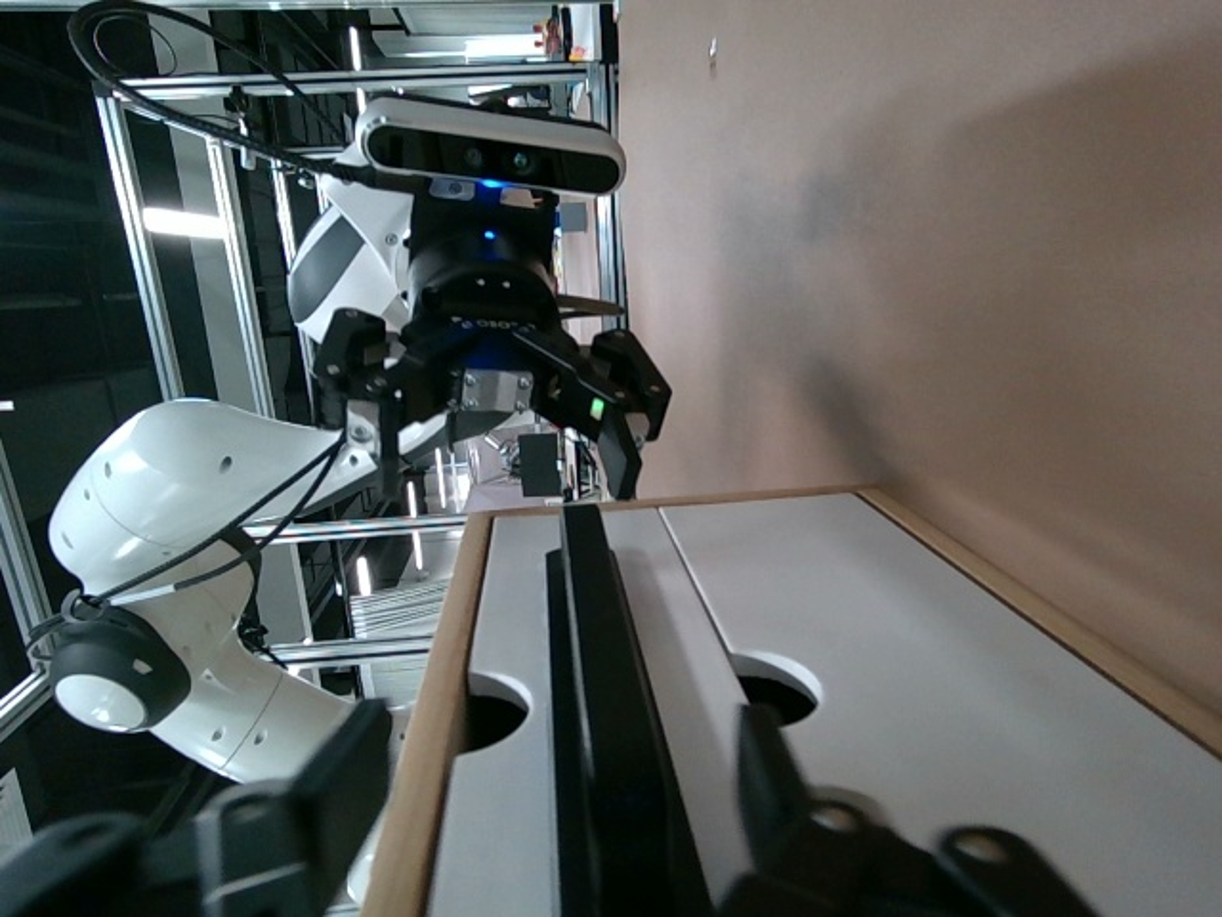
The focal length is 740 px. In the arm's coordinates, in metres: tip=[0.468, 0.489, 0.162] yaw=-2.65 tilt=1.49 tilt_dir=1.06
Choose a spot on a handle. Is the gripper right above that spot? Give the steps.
Handle: pixel (611, 726)
Where the gripper would land: (567, 730)
Gap right in the image ≈ 0.013 m
Gap up in the image ≈ 0.020 m
Image right, in the arm's axes = (cos(yaw), sin(yaw)) = (cos(-2.65), sin(-2.65)) = (-0.882, -0.472)
Image up, in the arm's axes = (-sin(yaw), cos(yaw)) = (0.472, -0.882)
Move = gap right · image right + gap up · image up = 0.013 · (-0.882, -0.472) + 0.020 · (0.472, -0.882) = (-0.002, -0.024) m
New position = tip + move = (0.468, 0.489) + (-0.002, -0.024) = (0.466, 0.465) m
Length of the move = √((-0.002)² + (-0.024)²) = 0.024 m
Lined up (within 0.02 m)? 0.024 ≥ 0.02, so no
